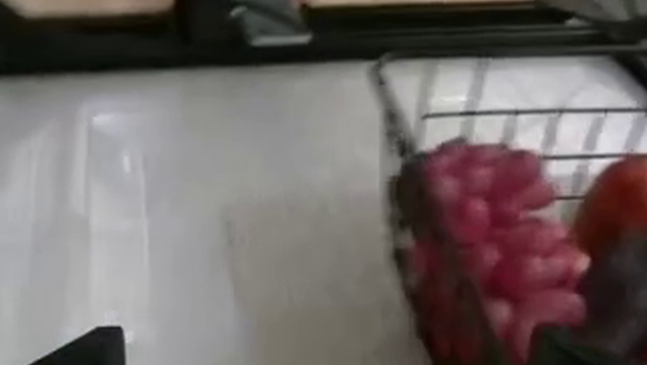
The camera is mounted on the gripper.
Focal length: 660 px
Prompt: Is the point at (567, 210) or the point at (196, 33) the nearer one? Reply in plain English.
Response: Of the point at (567, 210) and the point at (196, 33), the camera is closer to the point at (567, 210).

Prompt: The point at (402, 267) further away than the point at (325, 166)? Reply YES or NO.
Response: NO

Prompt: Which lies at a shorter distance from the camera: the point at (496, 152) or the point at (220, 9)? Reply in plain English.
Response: The point at (496, 152) and the point at (220, 9) differ in depth, and the closer of them is the point at (496, 152).

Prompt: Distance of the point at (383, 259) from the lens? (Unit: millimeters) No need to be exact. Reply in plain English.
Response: The camera is separated from the point at (383, 259) by 395 mm.

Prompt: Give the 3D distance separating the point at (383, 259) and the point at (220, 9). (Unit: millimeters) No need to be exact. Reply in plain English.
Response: A string stretched from the point at (383, 259) to the point at (220, 9) would measure 262 mm.

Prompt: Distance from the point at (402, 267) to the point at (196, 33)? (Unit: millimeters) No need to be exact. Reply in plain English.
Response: The distance from the point at (196, 33) to the point at (402, 267) is 280 mm.

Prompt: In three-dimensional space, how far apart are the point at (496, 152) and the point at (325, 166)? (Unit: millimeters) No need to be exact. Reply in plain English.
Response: The actual distance between the point at (496, 152) and the point at (325, 166) is close to 162 mm.

